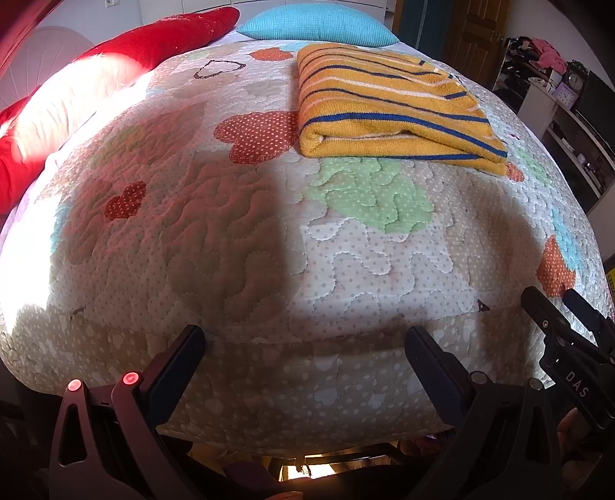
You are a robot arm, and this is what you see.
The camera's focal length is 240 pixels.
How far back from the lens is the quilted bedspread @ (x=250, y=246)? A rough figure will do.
About 5in.
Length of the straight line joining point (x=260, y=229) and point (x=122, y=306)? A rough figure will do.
About 4in.
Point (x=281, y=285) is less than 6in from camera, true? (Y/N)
Y.
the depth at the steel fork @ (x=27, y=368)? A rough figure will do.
No steel fork in view.
